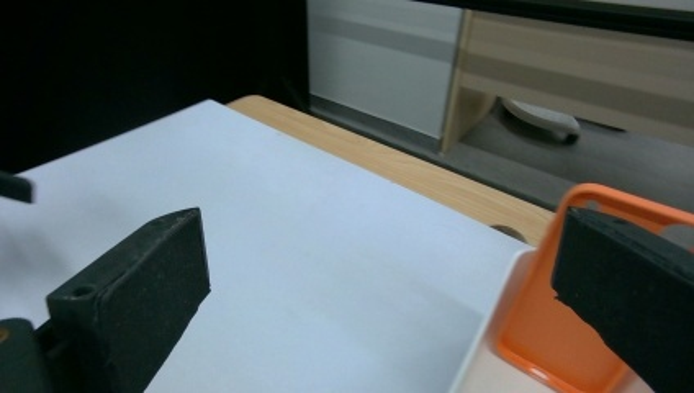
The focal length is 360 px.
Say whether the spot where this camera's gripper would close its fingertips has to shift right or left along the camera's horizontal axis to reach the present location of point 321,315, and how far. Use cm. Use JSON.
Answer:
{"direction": "left", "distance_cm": 3.1}

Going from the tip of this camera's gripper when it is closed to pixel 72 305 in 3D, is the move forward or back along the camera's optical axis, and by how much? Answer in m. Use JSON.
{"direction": "back", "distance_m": 0.059}

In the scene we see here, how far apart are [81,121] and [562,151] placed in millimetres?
1839

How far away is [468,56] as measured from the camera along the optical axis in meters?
1.316

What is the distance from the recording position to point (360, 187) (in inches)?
17.78

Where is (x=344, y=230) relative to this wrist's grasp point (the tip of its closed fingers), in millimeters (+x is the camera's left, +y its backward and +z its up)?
(11, -282, -31)

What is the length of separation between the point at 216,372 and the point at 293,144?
1.099 ft

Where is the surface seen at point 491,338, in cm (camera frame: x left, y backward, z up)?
(-11.5, -28.0, -11.2)

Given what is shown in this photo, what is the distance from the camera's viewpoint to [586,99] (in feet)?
3.791

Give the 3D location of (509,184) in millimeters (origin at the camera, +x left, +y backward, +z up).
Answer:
(-664, -1441, 48)

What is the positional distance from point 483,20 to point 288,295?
4.098ft

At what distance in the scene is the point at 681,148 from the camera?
162.6 cm

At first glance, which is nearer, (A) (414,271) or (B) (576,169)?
(A) (414,271)

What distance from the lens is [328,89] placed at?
1803 mm

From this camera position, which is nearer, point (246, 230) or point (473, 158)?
point (246, 230)

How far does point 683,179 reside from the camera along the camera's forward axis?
4.747 ft

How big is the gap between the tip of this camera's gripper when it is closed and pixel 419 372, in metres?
0.213

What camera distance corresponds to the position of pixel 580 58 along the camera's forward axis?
3.639ft

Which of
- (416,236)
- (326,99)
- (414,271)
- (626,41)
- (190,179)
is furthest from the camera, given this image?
(326,99)

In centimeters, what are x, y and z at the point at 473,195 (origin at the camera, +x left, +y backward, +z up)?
(-16.8, -47.0, 0.0)

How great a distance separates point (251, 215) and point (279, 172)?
0.086 metres

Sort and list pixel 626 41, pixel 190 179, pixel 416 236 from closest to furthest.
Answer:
1. pixel 416 236
2. pixel 190 179
3. pixel 626 41

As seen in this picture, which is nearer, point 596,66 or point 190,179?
point 190,179

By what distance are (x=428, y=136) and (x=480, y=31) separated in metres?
0.483

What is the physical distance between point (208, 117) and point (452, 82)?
1067 millimetres

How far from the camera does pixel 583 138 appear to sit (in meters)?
1.701

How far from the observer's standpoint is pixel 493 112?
191.4 centimetres
